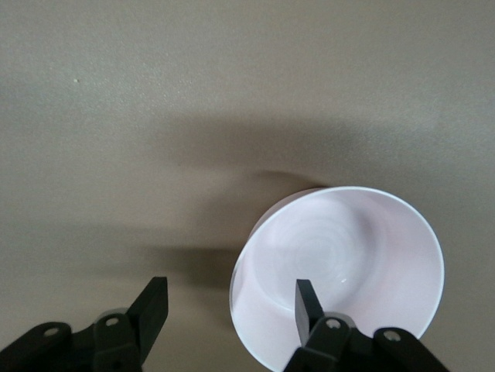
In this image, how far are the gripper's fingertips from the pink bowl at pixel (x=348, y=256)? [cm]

8.8

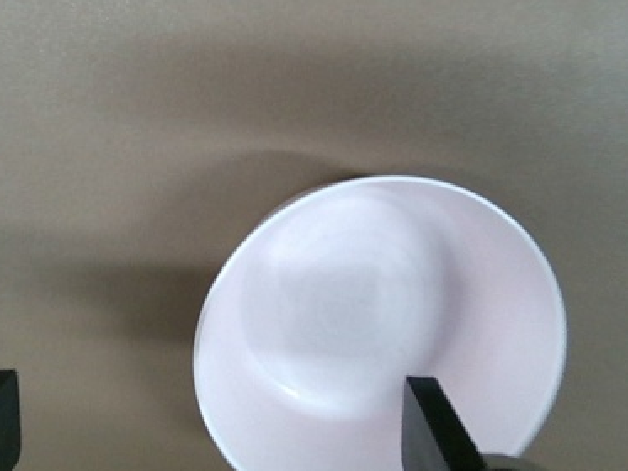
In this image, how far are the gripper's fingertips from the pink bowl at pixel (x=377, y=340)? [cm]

10.3

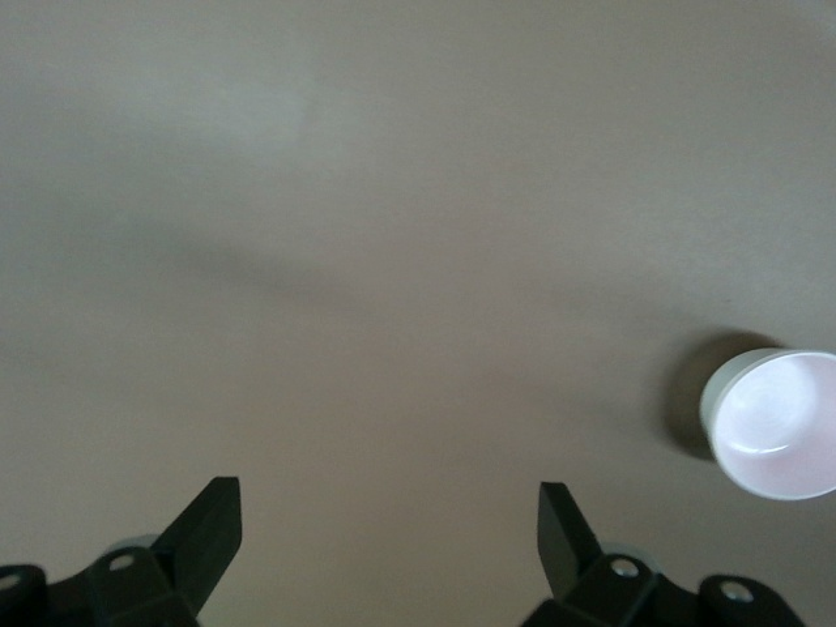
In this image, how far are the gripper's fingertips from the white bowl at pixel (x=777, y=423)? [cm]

39.1

